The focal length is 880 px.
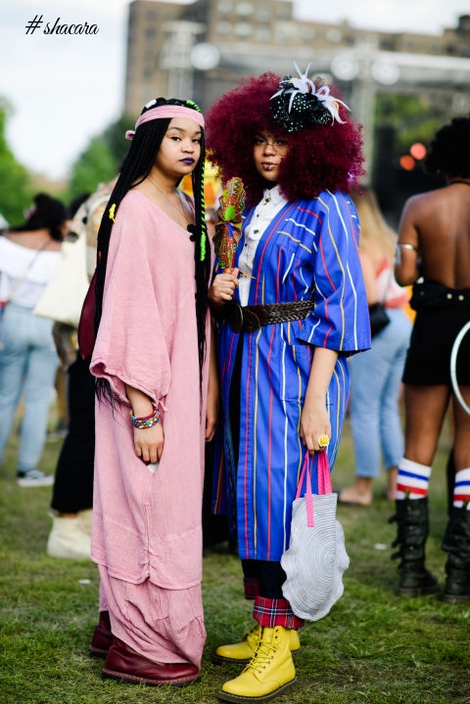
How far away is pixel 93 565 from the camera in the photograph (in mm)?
4469

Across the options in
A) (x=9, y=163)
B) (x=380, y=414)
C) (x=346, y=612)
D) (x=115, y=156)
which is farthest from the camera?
(x=115, y=156)

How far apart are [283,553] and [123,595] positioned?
21.7 inches

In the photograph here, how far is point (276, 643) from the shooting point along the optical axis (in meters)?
2.98

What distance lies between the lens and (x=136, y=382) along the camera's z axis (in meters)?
2.82

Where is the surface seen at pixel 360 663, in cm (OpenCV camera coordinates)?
(47, 115, 327)

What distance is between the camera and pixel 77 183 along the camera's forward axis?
57781 millimetres

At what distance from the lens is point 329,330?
9.49 feet

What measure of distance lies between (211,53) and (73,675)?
1685cm

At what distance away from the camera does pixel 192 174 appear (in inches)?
122

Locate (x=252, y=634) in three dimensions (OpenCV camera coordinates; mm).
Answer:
(62, 1017, 3182)

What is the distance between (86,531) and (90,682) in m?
1.69

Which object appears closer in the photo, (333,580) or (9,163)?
(333,580)

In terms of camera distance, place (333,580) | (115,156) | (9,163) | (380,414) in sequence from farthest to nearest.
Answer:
(115,156) > (9,163) > (380,414) > (333,580)

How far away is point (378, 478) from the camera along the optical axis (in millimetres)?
7422

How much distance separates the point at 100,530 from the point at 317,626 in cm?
116

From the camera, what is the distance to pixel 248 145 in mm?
3213

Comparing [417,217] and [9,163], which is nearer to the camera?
[417,217]

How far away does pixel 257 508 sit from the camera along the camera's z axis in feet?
9.61

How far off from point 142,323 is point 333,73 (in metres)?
16.6

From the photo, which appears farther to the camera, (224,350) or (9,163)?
(9,163)

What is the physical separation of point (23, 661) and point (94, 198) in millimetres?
2360

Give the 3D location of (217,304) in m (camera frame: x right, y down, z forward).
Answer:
(-0.06, -0.17, 3.11)
